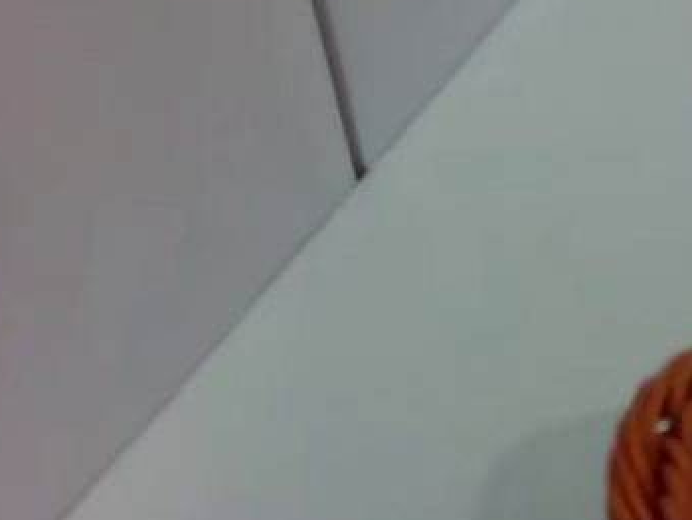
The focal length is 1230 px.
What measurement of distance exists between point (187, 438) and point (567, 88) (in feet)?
0.523

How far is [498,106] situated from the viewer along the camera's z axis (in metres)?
0.386

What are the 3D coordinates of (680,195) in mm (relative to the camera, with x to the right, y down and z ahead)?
(97, -19, 356)

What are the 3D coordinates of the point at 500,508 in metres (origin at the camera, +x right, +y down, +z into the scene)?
(0.040, 0.064, 0.311)

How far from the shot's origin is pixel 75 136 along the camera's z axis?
268 millimetres

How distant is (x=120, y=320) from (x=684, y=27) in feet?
0.666

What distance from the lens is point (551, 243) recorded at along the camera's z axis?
0.354 m

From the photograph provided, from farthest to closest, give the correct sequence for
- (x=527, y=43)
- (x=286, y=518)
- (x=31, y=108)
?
(x=527, y=43), (x=286, y=518), (x=31, y=108)

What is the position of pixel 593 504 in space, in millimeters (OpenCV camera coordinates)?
(63, 62, 308)

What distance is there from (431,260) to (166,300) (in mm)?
80

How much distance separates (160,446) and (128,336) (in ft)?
0.127

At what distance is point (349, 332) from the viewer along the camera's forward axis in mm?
348

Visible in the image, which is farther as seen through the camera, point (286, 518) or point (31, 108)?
point (286, 518)

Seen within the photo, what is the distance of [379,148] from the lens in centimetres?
37.8

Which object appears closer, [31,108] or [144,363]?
[31,108]

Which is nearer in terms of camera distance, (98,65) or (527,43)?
(98,65)

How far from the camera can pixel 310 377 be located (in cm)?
34.3

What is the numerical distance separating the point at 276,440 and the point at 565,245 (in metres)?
0.100

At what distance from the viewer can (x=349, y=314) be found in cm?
35.2

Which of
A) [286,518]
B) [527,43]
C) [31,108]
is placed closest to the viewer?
[31,108]

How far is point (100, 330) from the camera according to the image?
1.001 ft

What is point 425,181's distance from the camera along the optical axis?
0.374m

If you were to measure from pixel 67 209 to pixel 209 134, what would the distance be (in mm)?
44
